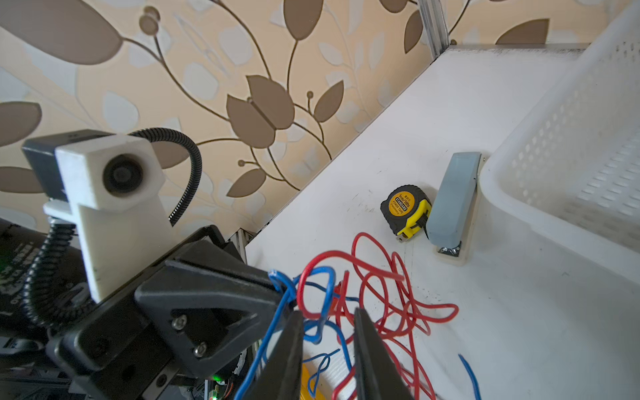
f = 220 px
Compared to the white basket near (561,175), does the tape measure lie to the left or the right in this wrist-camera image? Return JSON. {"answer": "left"}
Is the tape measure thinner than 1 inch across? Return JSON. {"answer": false}
